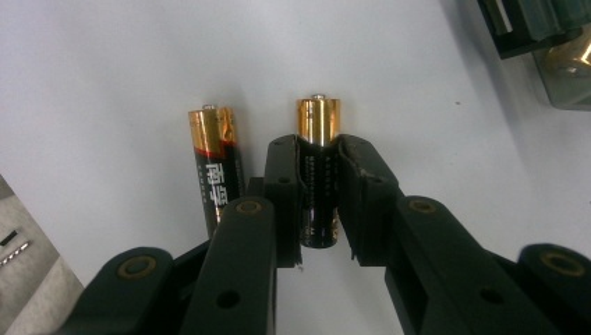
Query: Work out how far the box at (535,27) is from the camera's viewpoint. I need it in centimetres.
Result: 7.6 cm
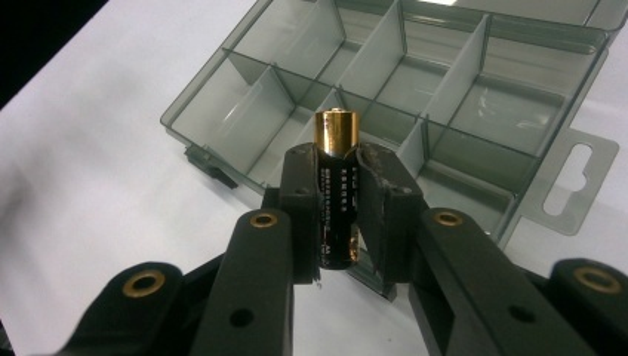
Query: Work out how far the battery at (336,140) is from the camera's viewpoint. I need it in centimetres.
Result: 8.7 cm
